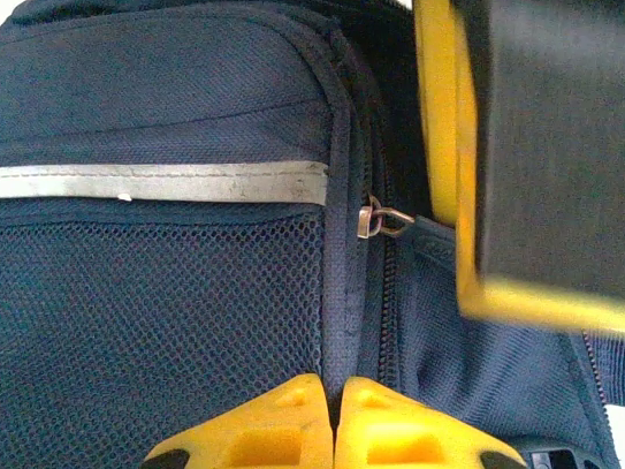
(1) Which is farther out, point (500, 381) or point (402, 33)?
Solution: Point (402, 33).
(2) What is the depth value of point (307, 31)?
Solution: About 125 millimetres.
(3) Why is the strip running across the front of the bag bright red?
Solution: It isn't red; it's pale grey.
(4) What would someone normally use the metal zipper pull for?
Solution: It is used to slide the zipper open or closed.
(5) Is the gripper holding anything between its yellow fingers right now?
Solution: No, the yellow fingertips are together with nothing visible between them.
